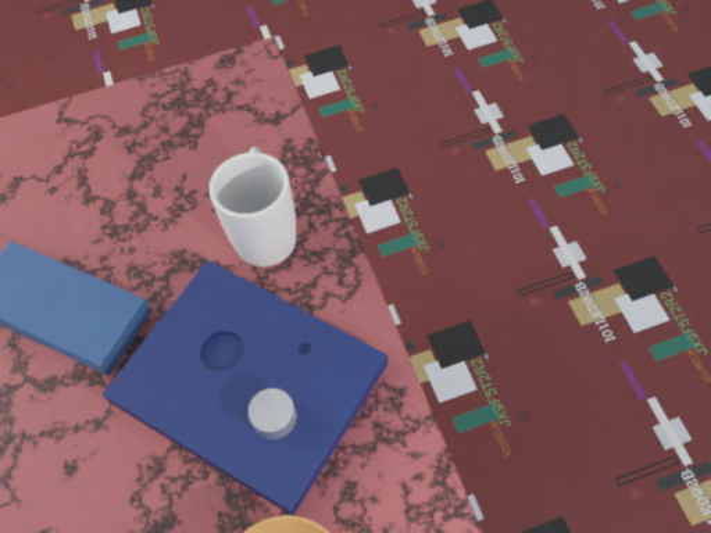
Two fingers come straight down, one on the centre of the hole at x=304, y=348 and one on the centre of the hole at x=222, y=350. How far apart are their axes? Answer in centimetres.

7.9

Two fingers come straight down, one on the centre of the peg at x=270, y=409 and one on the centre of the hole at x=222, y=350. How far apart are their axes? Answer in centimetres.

8.6

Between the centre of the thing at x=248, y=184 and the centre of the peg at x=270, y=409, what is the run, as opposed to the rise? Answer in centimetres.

20.6

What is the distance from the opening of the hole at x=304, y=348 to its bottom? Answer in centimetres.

0.5

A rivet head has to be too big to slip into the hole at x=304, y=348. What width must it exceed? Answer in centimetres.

1.2

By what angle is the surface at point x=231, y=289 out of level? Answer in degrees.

0

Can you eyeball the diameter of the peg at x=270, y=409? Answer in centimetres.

4.0

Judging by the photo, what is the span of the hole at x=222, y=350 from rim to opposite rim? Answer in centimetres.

4.2

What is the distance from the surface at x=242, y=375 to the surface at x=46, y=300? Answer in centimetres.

21.8

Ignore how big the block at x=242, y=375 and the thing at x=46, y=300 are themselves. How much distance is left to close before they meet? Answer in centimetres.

1.8

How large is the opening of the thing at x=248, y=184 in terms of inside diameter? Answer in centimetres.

6.7

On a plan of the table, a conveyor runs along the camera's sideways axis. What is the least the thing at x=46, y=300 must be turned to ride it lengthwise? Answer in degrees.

26

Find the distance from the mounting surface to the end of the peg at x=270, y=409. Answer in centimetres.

2.1

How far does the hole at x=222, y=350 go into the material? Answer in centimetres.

0.7

